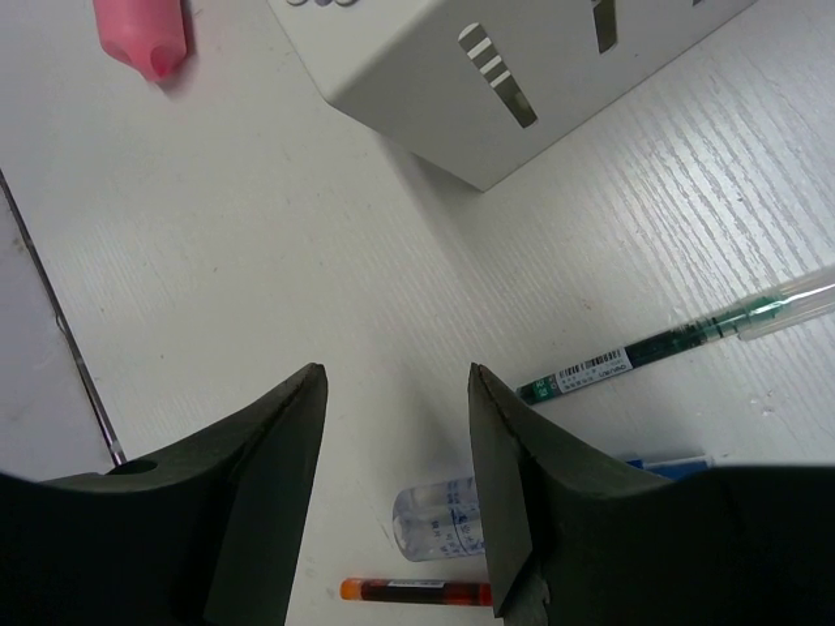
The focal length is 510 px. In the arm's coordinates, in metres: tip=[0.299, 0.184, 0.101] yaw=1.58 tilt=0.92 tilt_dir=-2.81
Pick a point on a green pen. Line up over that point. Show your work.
Green pen: at (804, 299)
Where the gripper would land: (481, 351)
Gap right in the picture ≈ 0.121 m
Gap up in the picture ≈ 0.025 m
Picture right, in the arm's axes = (cos(yaw), sin(yaw)) = (cos(1.58), sin(1.58)) = (-0.009, 1.000)
Picture up, in the arm's axes = (-sin(yaw), cos(yaw)) = (-1.000, -0.009)
Move = gap right · picture right + gap up · picture up = 0.121 · (-0.009, 1.000) + 0.025 · (-1.000, -0.009) = (-0.026, 0.121) m
Goal = tip + move = (0.299, 0.184) + (-0.026, 0.121) = (0.273, 0.305) m
Distance to move = √((-0.026)² + 0.121²) = 0.124 m
Lined up already (within 0.02 m)? 0.124 ≥ 0.02, so no
